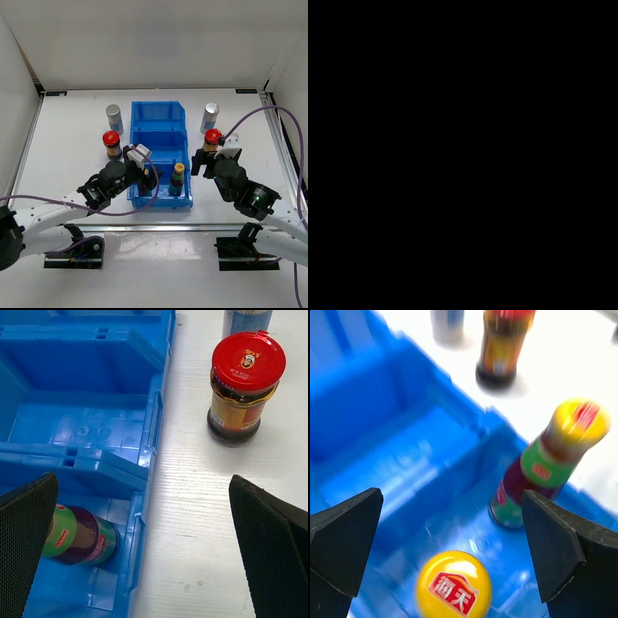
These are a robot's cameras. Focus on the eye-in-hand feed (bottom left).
[request] does the red-capped dark bottle at pixel (244, 390) fall within 3 in of gripper tips
(1) Yes
(2) No
[reply] 2
